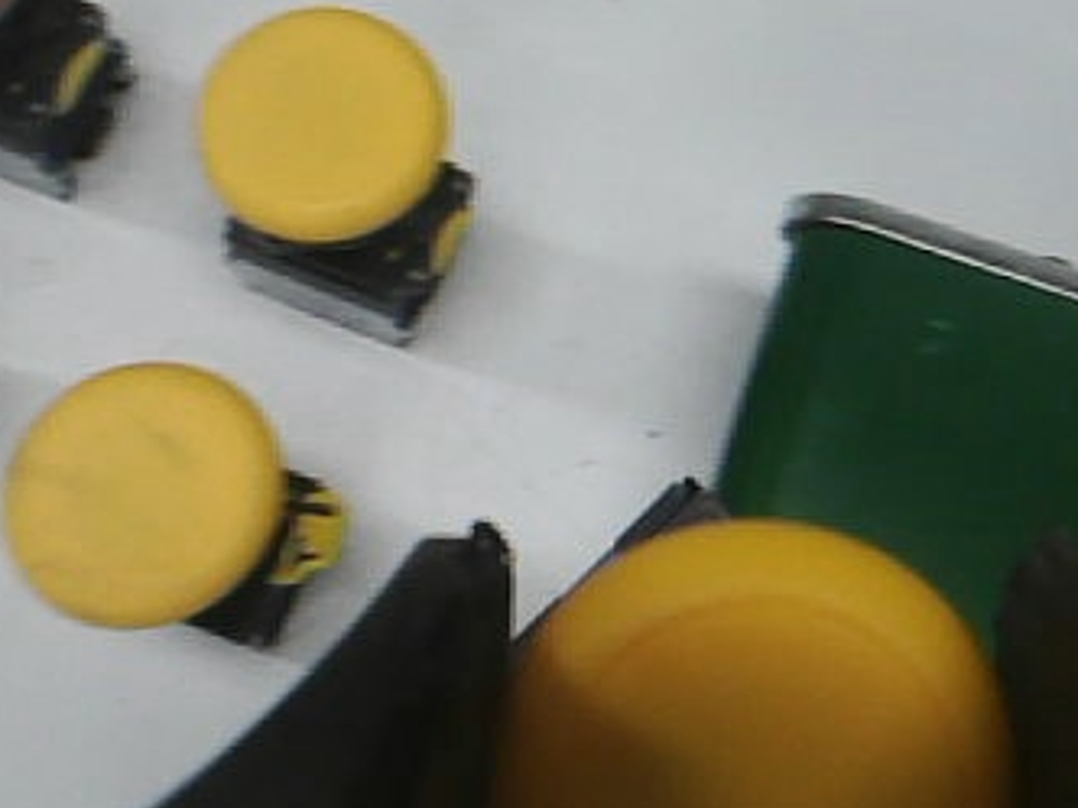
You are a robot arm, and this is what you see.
- Find the true width of the yellow button at (326, 115). In meters, please.
- ~0.037 m
- the depth at the yellow button at (326, 115)? In meters, please.
- ~0.249 m
